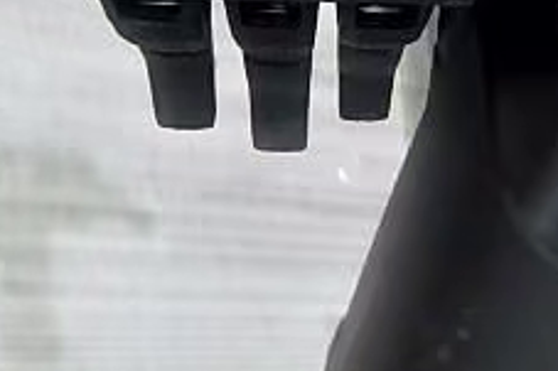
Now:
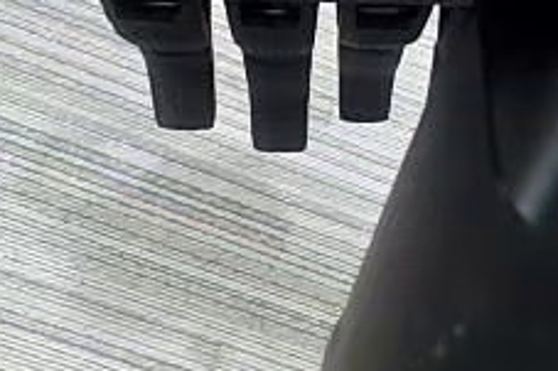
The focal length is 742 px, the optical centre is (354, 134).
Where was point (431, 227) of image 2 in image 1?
on the gripper
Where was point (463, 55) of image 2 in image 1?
on the gripper
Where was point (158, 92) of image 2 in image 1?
on the gripper
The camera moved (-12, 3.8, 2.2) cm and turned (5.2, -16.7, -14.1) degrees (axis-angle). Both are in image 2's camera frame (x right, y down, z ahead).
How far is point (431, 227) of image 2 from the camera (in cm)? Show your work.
Same point in image 1: it moves with the camera, so can't triangulate
Depth by eye ≈ 7.5 cm
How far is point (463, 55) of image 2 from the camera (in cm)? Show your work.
Same point in image 1: it moves with the camera, so can't triangulate
Depth by eye ≈ 7.4 cm
